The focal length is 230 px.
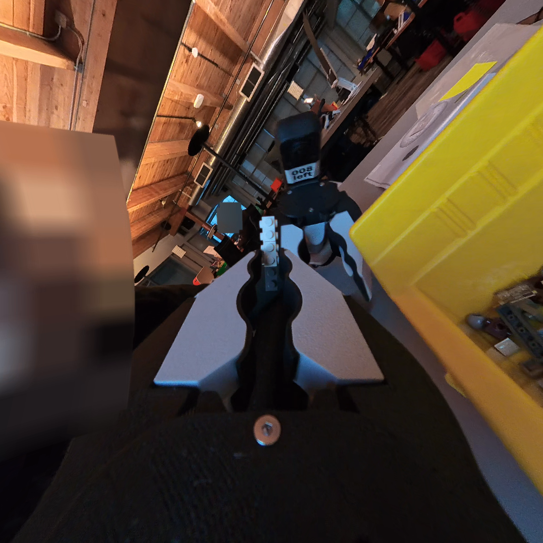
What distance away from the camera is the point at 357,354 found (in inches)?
2.80

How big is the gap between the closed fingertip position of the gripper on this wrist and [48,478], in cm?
34.2

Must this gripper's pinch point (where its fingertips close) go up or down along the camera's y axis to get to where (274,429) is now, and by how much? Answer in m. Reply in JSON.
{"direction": "down", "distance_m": 0.049}

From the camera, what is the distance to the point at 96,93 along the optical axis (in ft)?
8.205

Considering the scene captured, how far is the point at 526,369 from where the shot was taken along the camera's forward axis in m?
0.112

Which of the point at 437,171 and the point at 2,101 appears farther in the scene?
the point at 2,101

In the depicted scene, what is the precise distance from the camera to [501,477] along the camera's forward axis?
0.102 meters

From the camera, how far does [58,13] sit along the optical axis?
6.916 feet

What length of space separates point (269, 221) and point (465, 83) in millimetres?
490

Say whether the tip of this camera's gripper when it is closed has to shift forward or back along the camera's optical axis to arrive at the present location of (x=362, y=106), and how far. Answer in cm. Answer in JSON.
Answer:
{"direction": "forward", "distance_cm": 138.6}

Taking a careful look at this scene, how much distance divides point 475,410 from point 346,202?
208mm

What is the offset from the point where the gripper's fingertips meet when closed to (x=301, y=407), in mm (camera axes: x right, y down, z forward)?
(33, 157, 87)

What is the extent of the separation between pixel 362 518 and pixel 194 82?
6.369m

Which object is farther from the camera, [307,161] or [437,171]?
[307,161]

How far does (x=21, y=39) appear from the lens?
6.430 ft

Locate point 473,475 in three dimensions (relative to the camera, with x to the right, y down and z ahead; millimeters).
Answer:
(41, 42, 47)

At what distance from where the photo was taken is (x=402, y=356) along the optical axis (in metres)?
0.071

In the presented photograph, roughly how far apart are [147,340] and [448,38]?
174.51 inches

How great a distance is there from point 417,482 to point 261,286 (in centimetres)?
40.5

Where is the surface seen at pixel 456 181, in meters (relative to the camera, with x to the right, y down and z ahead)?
(0.100, -0.049, 0.123)

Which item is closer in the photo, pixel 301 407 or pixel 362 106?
pixel 301 407

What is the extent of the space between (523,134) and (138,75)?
3362 millimetres

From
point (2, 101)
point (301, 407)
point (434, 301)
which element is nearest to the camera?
point (434, 301)

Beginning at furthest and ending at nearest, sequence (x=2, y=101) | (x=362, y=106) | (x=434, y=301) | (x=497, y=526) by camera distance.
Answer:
1. (x=2, y=101)
2. (x=362, y=106)
3. (x=434, y=301)
4. (x=497, y=526)

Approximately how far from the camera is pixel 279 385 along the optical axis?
29.6 cm

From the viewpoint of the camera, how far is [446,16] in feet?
8.217

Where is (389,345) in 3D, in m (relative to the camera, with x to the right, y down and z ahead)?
(0.038, 0.024, 0.074)
